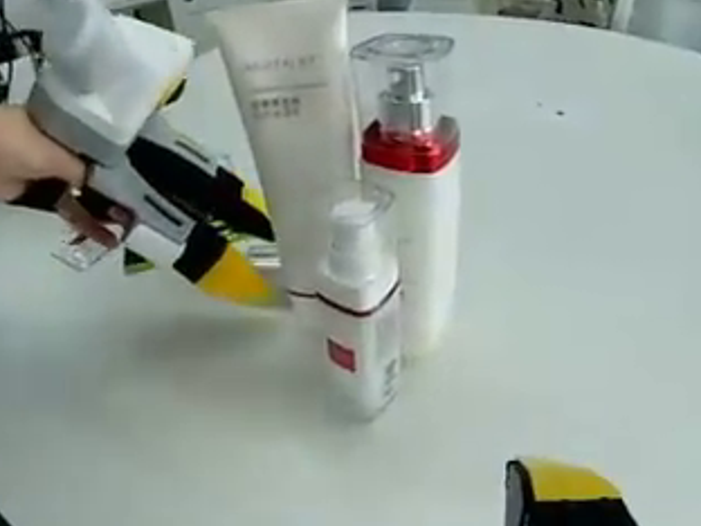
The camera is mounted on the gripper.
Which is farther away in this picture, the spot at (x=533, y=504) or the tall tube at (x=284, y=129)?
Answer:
tall tube at (x=284, y=129)
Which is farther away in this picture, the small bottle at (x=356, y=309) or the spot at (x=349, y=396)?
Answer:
spot at (x=349, y=396)
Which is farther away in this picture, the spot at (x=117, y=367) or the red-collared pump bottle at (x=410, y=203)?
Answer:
spot at (x=117, y=367)
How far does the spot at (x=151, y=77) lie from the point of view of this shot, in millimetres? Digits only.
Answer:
198
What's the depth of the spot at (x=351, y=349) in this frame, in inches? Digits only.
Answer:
7.8
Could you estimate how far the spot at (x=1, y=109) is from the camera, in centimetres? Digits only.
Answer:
19.7
